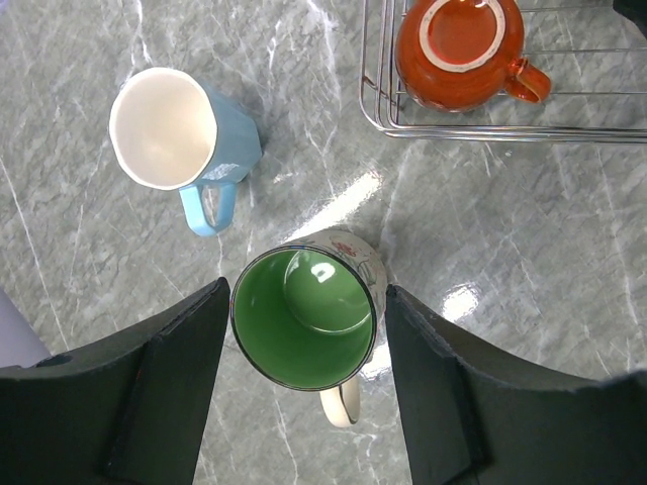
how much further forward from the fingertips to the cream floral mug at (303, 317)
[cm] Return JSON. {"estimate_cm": 10.1}
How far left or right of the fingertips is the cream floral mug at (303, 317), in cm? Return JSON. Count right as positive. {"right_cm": -1.2}
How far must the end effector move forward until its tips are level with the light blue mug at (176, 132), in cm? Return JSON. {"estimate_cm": 17.8}
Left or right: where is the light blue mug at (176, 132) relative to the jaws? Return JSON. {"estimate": "left"}
